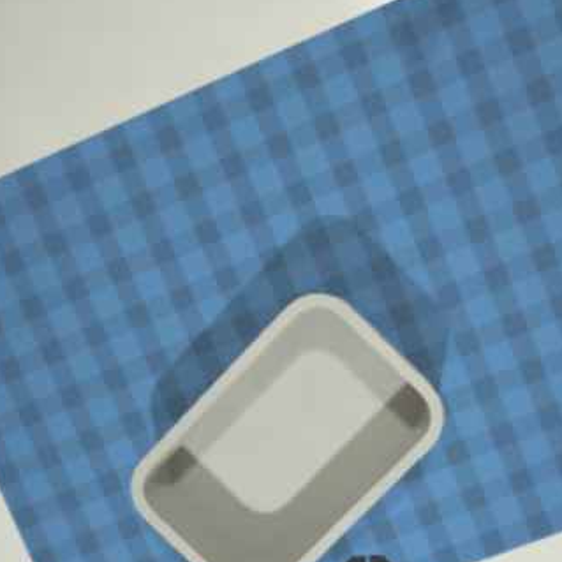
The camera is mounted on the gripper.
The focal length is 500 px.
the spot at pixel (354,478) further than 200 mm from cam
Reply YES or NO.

YES

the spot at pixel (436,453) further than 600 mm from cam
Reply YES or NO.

NO

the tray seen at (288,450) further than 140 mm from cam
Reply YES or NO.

YES

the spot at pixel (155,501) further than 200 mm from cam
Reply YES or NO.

YES

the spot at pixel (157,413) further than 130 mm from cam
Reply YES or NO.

YES

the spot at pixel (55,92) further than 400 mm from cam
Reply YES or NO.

NO

